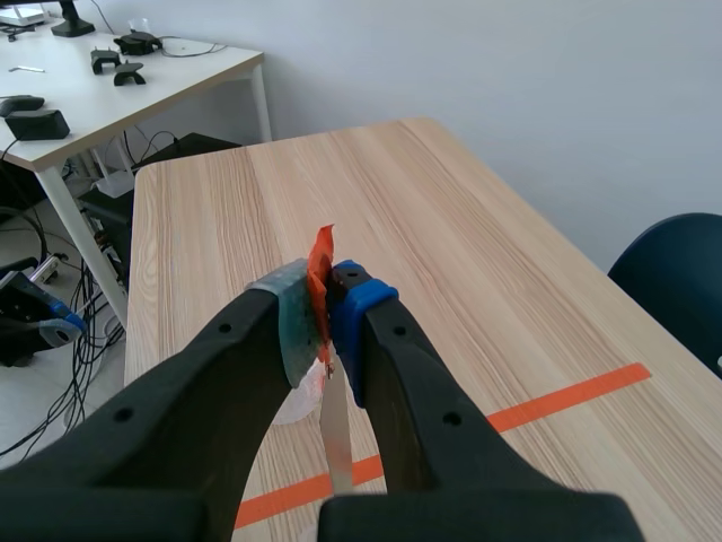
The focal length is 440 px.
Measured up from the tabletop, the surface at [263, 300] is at 33.9 centimetres.
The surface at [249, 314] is 34.1 centimetres above the tabletop.
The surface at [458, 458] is 35.5 centimetres above the tabletop.
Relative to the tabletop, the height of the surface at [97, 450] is 35.7 centimetres.
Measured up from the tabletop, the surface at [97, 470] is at 35.9 centimetres.
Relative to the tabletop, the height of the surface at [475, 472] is 35.5 centimetres.
